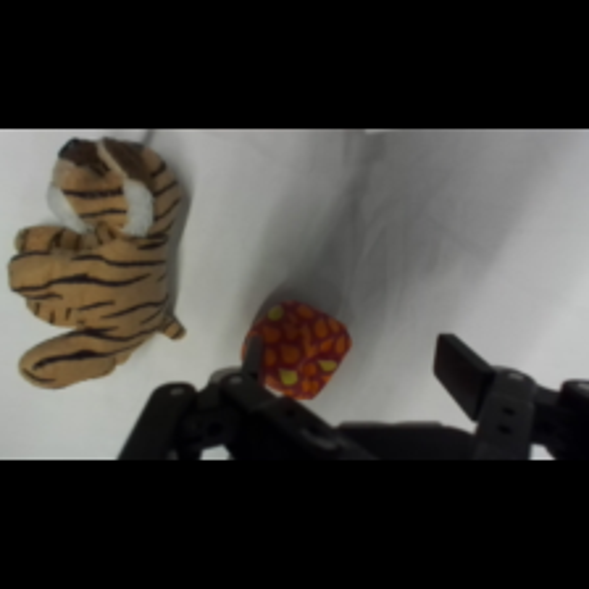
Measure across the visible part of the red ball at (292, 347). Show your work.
Physical span ≈ 5.8 cm
Opposite edges: (254, 323), (332, 372)
Apparent span = √((332 - 254)² + (372 - 323)²) = 92 px
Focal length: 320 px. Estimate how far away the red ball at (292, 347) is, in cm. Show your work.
Distance = focal length · physical span / apparent span = 320 · 5.8 / 92 = 20.2 cm
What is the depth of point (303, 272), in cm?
22.6
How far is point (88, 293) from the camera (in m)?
0.164
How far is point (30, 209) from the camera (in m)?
0.207
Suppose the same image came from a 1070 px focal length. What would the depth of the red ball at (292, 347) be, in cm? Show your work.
Distance = focal length · physical span / apparent span = 1070 · 5.8 / 92 = 67.5 cm
